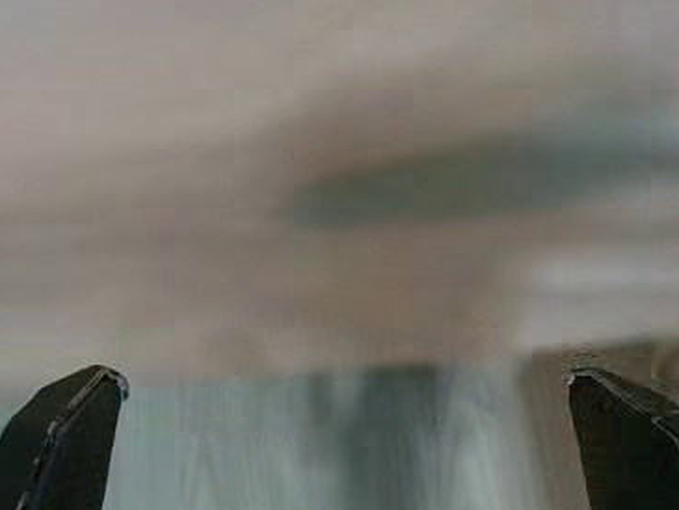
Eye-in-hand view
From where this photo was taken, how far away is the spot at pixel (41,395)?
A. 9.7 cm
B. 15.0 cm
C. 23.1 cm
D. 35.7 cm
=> A.
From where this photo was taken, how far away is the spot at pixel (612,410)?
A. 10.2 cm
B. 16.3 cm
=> A.
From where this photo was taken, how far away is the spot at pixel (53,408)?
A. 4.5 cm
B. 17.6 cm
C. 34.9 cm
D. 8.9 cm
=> D.
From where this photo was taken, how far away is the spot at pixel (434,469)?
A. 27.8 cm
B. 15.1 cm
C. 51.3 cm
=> C.
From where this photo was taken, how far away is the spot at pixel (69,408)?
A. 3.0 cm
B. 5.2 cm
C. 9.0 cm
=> C.
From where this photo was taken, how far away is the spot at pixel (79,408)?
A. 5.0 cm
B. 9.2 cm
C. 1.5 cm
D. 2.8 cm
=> B.
